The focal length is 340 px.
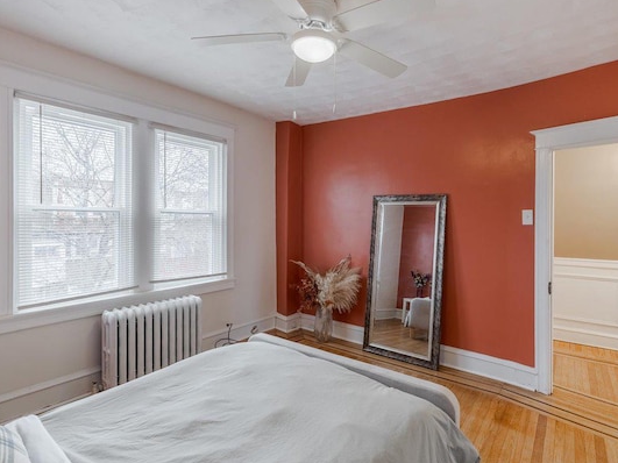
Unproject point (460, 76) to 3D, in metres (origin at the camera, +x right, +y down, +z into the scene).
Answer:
(1.22, -1.26, 2.65)

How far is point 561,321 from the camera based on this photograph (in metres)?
3.77

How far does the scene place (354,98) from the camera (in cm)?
326

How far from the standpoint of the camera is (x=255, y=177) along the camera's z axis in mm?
3967

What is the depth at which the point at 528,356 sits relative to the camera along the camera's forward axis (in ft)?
8.97

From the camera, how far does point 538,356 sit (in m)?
2.67

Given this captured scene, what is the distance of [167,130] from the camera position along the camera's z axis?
3.14 meters

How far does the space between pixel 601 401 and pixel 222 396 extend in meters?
2.83

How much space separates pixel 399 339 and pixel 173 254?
7.73 ft

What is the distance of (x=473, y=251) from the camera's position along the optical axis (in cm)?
306

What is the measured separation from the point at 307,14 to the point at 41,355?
9.13 ft

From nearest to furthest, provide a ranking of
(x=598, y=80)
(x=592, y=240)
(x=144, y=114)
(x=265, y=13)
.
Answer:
1. (x=265, y=13)
2. (x=598, y=80)
3. (x=144, y=114)
4. (x=592, y=240)

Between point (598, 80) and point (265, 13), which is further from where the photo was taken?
point (598, 80)

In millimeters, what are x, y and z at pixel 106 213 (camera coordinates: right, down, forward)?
(-1582, -146, 2804)

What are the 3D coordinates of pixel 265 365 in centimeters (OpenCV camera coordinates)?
(-21, 68, 177)

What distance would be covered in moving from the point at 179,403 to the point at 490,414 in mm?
2153

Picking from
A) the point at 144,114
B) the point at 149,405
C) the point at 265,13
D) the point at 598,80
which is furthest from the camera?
the point at 144,114

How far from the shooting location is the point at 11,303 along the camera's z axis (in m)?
2.36

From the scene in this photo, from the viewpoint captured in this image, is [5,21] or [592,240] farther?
[592,240]

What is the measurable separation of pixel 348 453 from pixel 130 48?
2.78 meters

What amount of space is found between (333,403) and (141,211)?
2363 millimetres

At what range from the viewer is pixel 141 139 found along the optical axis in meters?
2.97

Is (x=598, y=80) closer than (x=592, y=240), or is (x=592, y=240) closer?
(x=598, y=80)
